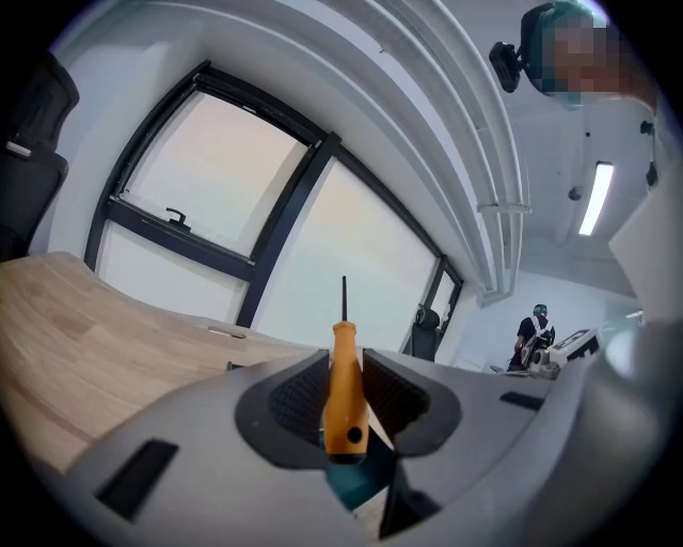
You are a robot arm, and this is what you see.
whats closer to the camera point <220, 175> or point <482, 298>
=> point <220, 175>
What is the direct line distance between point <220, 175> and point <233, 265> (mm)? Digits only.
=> 433
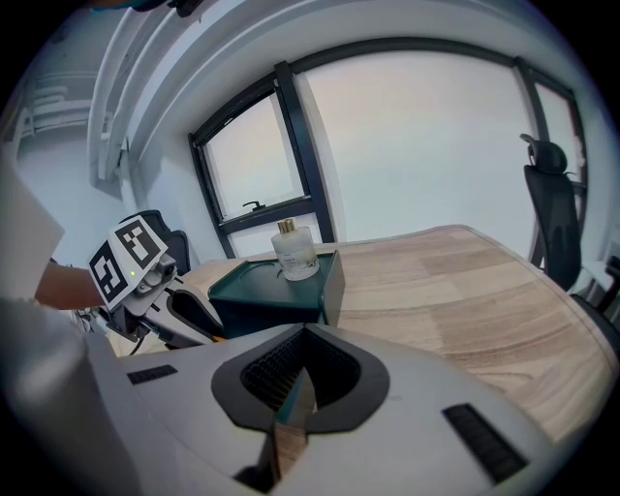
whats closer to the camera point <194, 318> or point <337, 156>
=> point <194, 318>
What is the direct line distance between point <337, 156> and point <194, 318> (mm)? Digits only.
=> 887
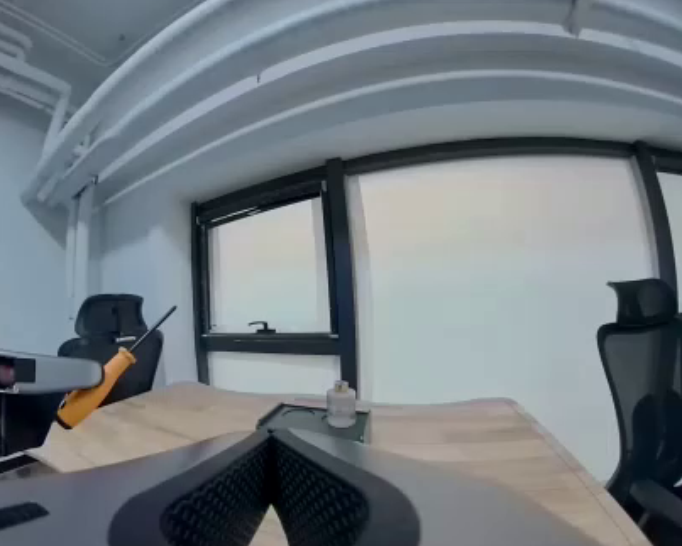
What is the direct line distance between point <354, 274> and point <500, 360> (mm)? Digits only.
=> 758
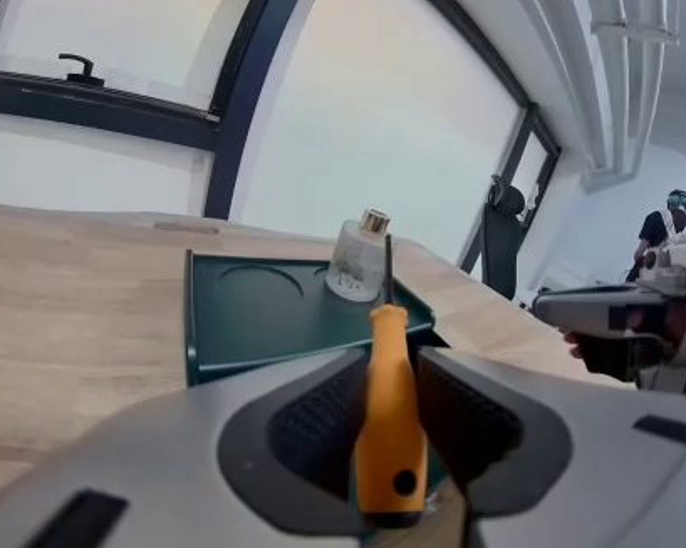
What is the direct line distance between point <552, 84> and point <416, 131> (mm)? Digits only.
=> 931
